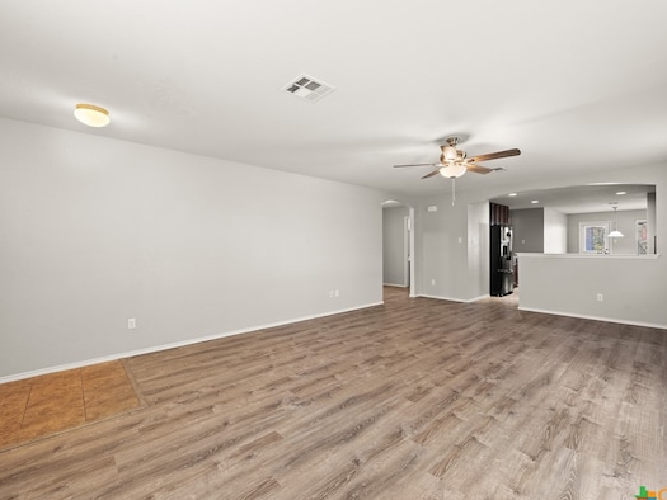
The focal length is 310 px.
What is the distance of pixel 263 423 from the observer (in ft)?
7.69

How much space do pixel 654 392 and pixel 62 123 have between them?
20.3 feet

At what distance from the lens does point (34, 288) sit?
3.26 m

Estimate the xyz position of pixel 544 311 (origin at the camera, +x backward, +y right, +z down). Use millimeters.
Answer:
(-6080, 4118, 1205)

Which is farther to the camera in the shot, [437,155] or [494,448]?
[437,155]

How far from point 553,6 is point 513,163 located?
337cm

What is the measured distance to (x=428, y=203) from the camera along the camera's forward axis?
7.81 m

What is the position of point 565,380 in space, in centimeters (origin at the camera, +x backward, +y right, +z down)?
(-301, 225, 126)

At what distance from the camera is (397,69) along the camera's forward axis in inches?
89.7

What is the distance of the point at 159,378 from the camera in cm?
314

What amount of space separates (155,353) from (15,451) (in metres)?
1.80

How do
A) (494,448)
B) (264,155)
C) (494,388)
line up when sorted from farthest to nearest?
(264,155) → (494,388) → (494,448)

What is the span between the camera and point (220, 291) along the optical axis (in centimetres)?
455

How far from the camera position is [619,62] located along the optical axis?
7.06ft

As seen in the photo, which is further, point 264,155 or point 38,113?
point 264,155

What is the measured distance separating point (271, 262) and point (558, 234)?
10.6 m

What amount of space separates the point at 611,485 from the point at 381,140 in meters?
3.46

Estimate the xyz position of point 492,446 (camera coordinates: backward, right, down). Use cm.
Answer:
(-203, 104, 128)

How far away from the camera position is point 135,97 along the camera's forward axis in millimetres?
2703

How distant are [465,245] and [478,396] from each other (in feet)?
16.4

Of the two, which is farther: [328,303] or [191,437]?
[328,303]

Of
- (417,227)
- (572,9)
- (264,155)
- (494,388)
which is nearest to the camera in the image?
(572,9)

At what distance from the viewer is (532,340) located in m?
4.27
